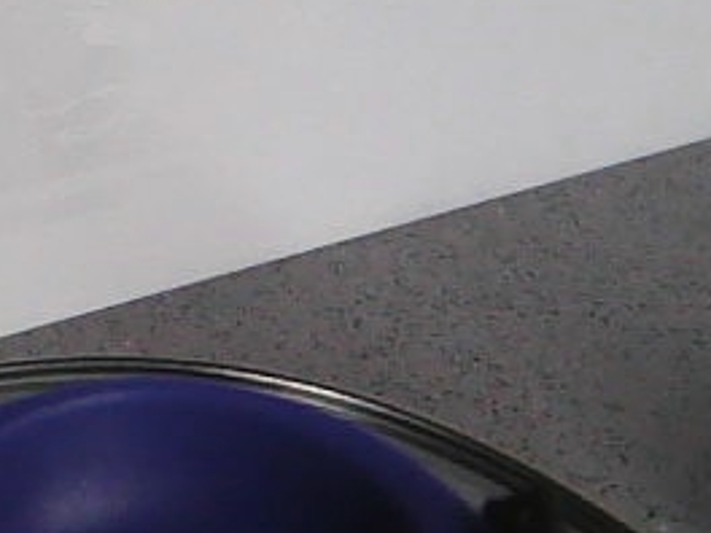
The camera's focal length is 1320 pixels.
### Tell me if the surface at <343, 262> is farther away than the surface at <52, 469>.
Yes.

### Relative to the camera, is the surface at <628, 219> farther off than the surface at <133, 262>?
Yes.

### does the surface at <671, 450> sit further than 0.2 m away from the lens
Yes.

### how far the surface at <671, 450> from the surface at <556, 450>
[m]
0.035

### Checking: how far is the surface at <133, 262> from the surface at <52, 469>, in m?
0.325

